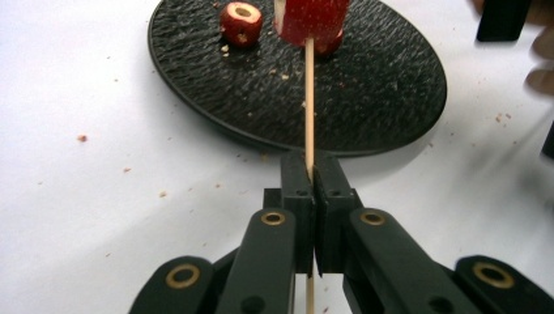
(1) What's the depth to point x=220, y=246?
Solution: approx. 13.0 centimeters
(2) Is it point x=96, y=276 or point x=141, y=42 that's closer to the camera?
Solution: point x=96, y=276
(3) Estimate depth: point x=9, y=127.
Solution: approx. 14.8 centimeters
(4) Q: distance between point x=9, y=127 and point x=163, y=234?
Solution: approx. 10.4 centimeters
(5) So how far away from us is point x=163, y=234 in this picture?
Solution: approx. 12.9 centimeters
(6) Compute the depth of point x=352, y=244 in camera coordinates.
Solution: approx. 6.8 centimeters
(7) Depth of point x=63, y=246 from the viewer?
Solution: approx. 12.0 centimeters
